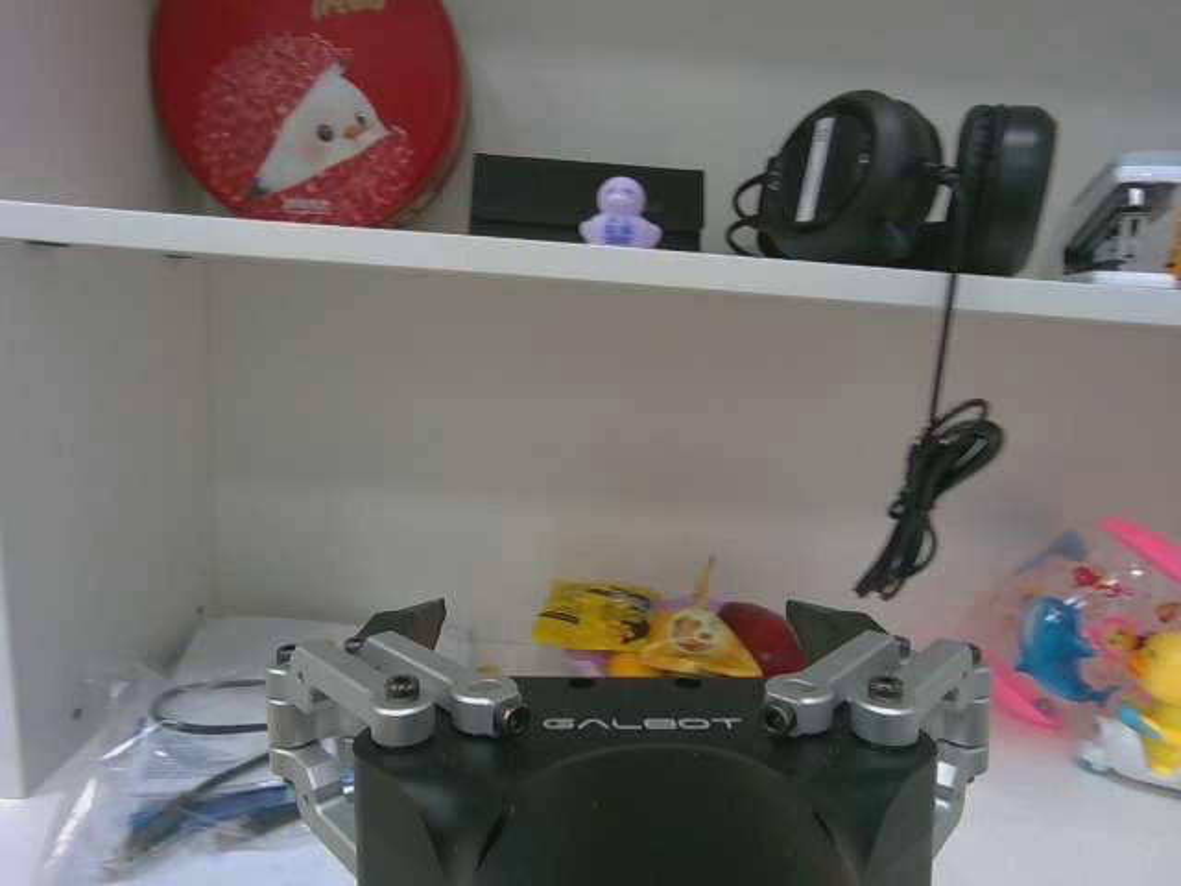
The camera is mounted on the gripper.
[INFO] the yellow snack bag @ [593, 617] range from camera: 56.5 cm.
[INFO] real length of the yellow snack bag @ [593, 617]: 8.4 cm.
